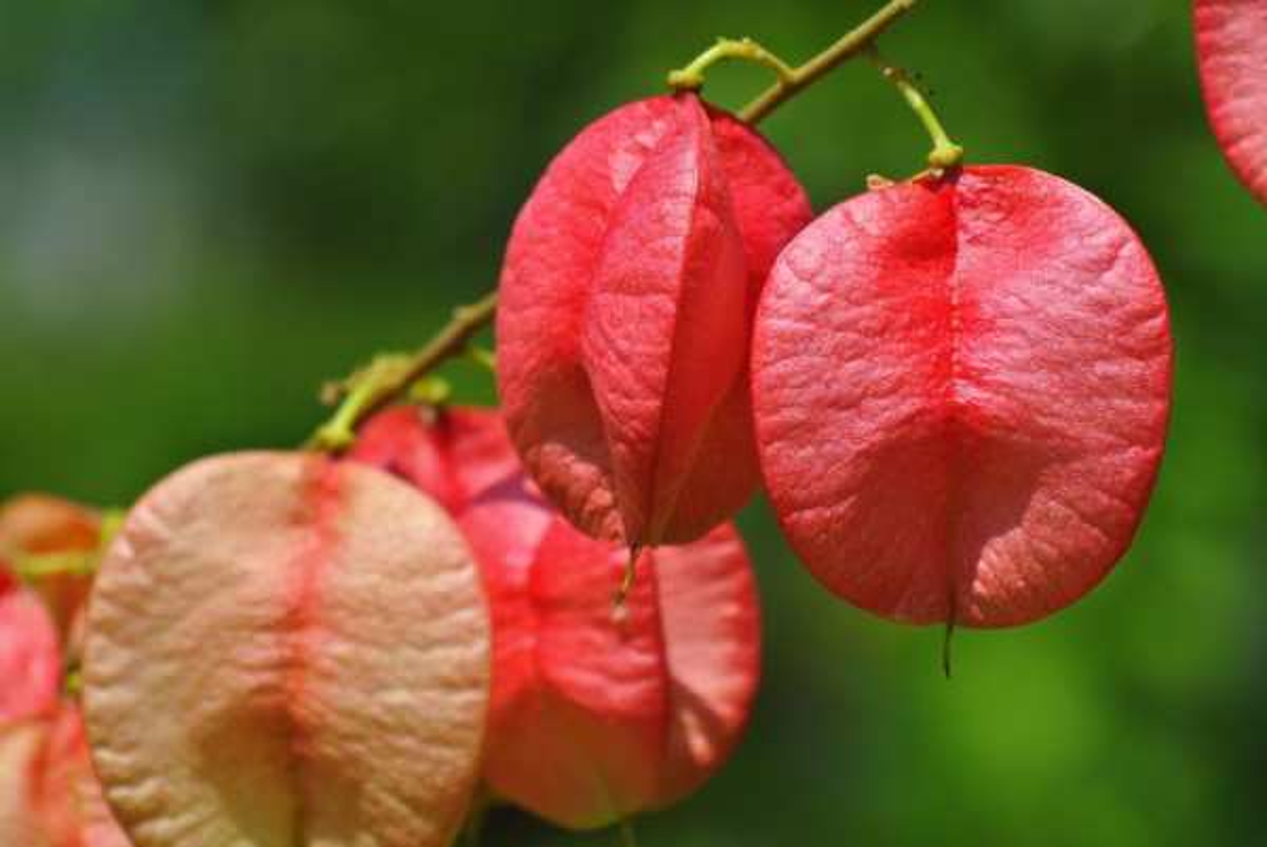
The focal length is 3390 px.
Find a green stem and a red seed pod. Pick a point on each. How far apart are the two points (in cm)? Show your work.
Green stem: at (398, 377), depth ≈ 38.5 cm
Red seed pod: at (963, 396), depth ≈ 30.5 cm
Offset in the image plane ≈ 5.7 cm
Depth offset = 38.5 − 30.5 = 8.0 cm
Straight-line distance = √(offset in the image plane² + depth offset²) = √(5.7² + 8.0²) = 9.8 cm
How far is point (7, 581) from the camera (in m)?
0.393
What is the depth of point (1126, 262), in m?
0.302
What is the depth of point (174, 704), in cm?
33.6
